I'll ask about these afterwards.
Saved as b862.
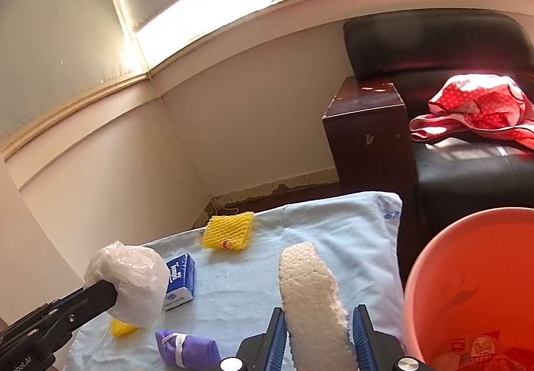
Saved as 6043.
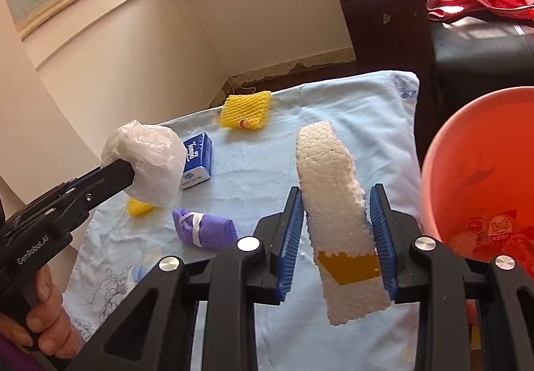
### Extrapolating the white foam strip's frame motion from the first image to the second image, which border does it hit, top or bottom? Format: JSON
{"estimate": "top"}

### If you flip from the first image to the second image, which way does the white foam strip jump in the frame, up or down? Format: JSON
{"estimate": "up"}

